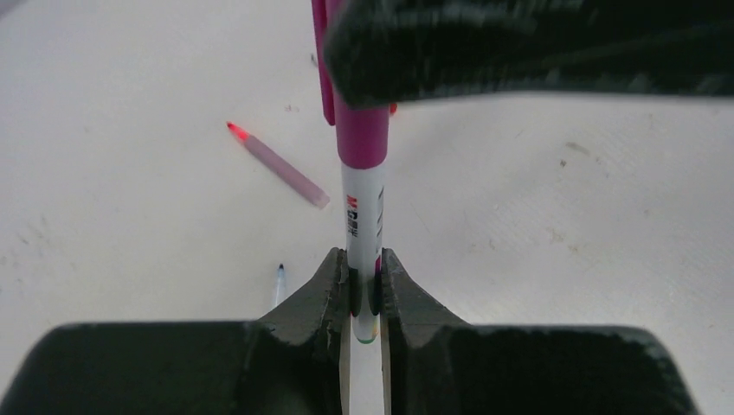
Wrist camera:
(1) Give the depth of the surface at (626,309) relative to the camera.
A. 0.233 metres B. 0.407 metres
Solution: A.
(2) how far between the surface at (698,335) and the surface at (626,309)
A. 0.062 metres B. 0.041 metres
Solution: B.
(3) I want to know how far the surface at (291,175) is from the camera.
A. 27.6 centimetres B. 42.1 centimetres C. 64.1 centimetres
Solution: A.
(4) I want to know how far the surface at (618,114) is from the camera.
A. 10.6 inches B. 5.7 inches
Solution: A.
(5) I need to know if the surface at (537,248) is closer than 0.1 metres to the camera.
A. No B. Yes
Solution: A.
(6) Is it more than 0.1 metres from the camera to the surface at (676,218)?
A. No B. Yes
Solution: B.
